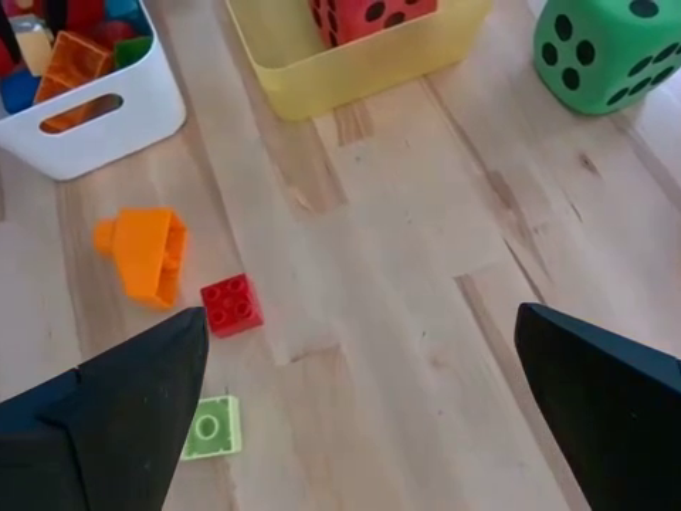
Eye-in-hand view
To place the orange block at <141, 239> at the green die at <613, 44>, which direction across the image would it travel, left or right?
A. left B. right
B. right
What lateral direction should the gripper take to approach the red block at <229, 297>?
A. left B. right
A. left
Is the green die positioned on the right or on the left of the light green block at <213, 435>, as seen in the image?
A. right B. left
A. right
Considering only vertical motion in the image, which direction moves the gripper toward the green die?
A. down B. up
B. up
